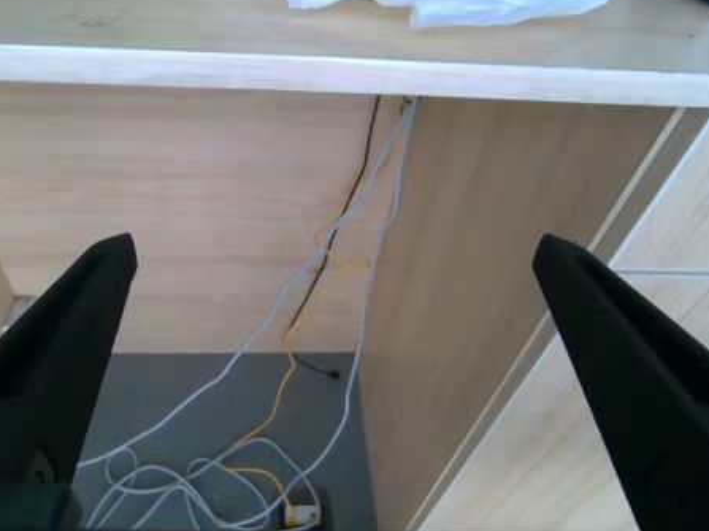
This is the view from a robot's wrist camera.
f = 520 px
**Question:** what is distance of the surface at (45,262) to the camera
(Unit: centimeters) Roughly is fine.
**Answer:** 93 cm.

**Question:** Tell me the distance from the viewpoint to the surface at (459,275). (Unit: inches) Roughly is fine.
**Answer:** 25 in.

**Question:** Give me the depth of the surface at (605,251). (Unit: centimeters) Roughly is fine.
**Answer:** 42 cm.

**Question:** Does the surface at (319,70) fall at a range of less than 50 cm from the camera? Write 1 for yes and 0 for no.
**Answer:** 1

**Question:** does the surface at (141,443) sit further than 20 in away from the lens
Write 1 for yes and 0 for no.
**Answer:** 1

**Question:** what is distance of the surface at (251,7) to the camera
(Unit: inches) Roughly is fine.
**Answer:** 11 in.

